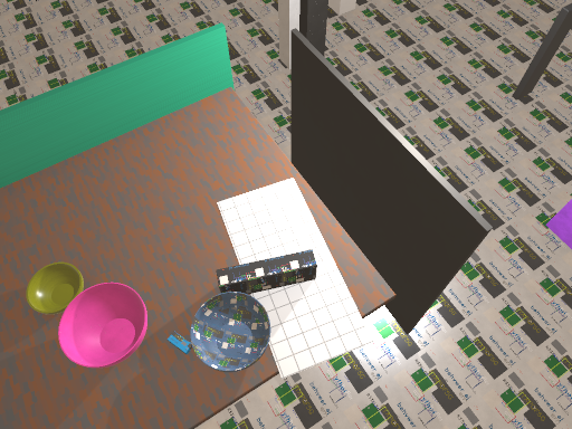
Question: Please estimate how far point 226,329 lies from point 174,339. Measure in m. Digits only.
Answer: 0.124

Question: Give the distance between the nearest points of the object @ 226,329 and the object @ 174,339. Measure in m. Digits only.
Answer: 0.026

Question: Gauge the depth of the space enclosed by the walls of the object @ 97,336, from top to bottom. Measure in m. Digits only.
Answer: 0.101

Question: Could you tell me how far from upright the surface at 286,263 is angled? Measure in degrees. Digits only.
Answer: 90

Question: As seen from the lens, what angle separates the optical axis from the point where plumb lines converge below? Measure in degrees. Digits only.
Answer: 31

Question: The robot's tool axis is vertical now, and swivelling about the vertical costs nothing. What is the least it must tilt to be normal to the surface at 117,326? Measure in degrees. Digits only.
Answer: 0

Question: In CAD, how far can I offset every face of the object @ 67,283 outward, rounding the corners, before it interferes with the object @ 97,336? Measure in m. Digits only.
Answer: 0.040

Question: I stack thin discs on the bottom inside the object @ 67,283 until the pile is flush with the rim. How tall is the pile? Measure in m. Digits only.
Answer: 0.048

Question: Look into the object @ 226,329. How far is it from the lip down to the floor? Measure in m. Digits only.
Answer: 0.077

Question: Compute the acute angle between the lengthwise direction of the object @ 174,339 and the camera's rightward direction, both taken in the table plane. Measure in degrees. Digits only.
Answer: 34

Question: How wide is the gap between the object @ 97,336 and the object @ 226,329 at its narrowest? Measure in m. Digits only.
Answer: 0.100

